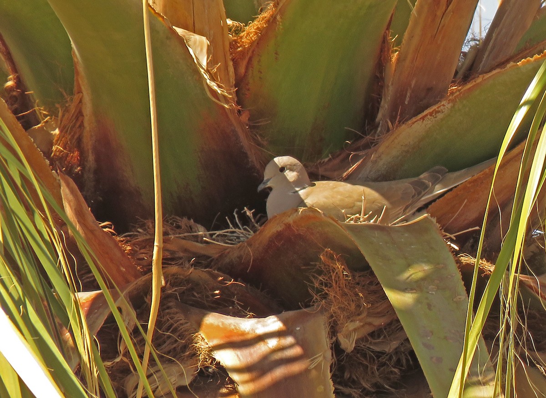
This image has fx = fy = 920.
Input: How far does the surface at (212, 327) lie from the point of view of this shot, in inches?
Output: Depth: 35.7 in.
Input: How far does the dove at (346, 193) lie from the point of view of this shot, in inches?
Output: Depth: 47.0 in.
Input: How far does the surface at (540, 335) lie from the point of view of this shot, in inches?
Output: Depth: 37.3 in.
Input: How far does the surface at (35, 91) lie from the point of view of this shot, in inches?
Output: Depth: 43.6 in.
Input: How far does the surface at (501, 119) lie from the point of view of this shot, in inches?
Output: Depth: 40.6 in.
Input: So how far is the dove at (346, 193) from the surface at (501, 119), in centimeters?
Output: approx 24.2 cm
